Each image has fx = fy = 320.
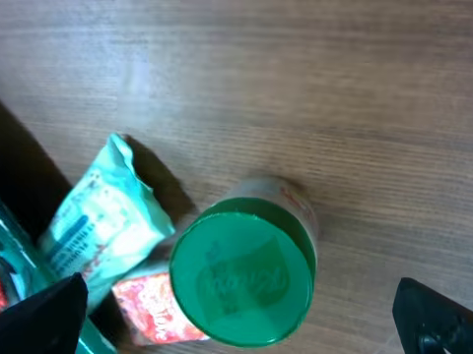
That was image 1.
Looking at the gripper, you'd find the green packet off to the left in this shot.
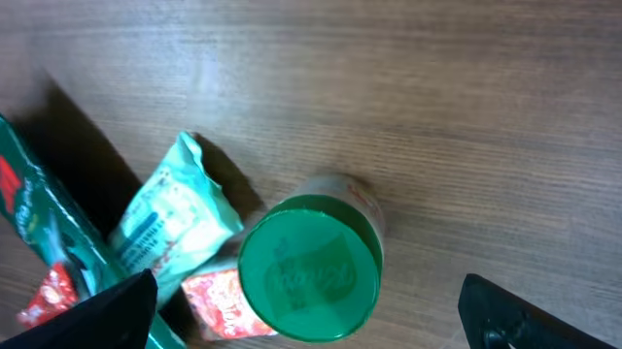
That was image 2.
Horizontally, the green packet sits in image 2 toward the left.
